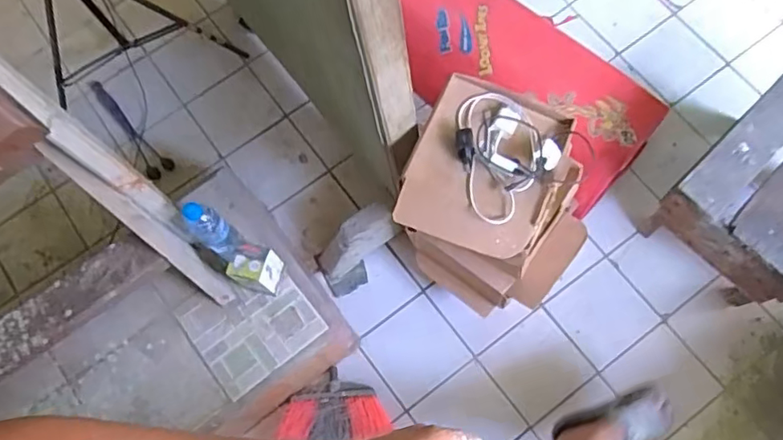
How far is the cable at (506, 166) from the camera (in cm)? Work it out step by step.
Endpoints: (462, 102), (546, 180)
Real size ≈ 21.2 cm
Size in the image = √((546 - 462)² + (180 - 102)²) = 115 px
Focal length ≈ 560 px
Distance from the camera = focal length · real size / size in the image = 560 · 21.2 / 115 = 103.2 cm
